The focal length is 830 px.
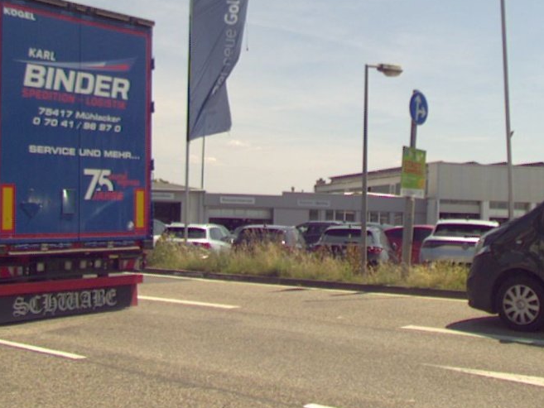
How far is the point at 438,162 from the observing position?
6522 cm

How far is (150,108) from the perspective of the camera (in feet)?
36.1

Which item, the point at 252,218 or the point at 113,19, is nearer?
the point at 113,19

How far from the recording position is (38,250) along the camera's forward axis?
393 inches

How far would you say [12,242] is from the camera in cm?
951

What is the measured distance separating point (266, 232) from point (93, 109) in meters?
7.24

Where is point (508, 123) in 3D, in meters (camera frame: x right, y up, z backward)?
(4.16, 1.37, -14.48)

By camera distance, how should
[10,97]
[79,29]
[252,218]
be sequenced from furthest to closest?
[252,218] > [79,29] > [10,97]

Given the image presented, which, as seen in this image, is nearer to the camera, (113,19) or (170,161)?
(113,19)

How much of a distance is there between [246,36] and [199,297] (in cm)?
1049

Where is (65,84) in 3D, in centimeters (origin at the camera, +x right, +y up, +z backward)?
(-247, 139, -988)

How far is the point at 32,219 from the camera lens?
965 cm

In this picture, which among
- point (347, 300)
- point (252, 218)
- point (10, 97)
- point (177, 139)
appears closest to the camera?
point (10, 97)

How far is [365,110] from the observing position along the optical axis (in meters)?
15.2

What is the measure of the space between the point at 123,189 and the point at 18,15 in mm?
2463

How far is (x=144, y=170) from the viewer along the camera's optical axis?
35.8 ft

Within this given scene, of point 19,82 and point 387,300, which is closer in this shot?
point 19,82

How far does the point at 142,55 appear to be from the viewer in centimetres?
1082

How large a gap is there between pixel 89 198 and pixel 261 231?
709 cm

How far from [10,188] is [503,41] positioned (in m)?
9.11

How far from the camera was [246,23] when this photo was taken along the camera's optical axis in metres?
20.2

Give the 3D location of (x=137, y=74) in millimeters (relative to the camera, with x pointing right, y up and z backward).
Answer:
(-1770, 1654, -10758)

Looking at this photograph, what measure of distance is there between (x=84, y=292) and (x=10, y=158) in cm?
209
